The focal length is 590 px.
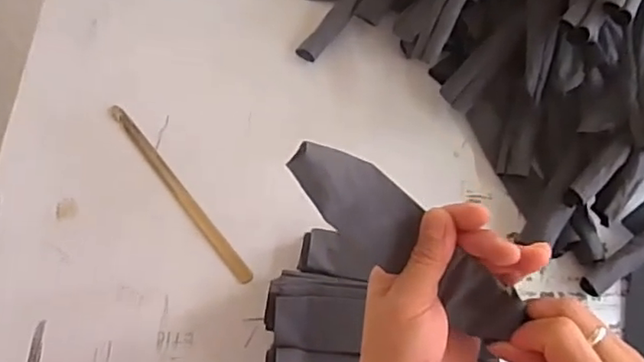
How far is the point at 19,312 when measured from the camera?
58.8cm

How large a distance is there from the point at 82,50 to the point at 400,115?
1.343ft

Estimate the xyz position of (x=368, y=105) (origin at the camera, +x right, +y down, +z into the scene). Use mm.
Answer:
(54, -87, 686)

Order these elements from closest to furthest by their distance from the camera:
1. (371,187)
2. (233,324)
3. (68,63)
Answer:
(371,187) < (233,324) < (68,63)

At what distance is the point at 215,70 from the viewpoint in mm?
745

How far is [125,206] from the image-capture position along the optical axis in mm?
646

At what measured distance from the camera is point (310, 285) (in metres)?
0.530

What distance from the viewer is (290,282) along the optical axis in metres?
0.533

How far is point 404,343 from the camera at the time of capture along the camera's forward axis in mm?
332

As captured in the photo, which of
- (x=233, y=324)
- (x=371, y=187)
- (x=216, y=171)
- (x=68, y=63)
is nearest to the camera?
(x=371, y=187)

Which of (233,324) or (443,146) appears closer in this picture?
(233,324)

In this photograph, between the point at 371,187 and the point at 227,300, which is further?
the point at 227,300

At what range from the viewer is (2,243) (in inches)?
24.58

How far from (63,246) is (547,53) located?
0.548 metres

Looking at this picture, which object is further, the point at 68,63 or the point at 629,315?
the point at 68,63

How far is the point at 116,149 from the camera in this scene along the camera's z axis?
679 millimetres

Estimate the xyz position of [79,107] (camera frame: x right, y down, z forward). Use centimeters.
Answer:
(-28.8, -8.8, 70.4)

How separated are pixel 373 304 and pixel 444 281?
0.045 meters

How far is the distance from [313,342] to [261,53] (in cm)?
39.0

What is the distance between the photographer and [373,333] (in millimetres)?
349

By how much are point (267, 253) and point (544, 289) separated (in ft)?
0.924

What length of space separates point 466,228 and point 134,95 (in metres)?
0.504

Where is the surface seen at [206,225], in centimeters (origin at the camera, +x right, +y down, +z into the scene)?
(-12.3, 4.8, 63.3)
